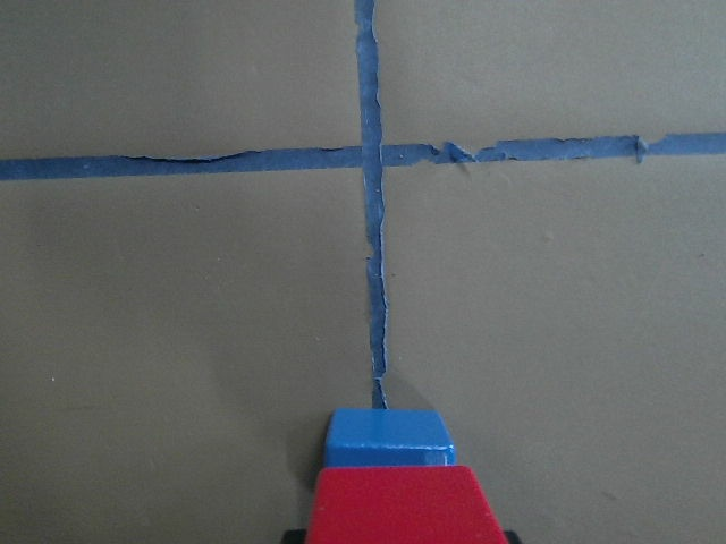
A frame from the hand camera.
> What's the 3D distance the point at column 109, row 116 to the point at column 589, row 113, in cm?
22.6
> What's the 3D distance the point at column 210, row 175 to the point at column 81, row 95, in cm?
7.2
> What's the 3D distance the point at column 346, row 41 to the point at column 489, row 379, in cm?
17.3
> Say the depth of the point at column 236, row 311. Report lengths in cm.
25.0
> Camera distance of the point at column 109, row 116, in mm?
248
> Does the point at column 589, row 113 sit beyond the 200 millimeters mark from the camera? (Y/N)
Y.
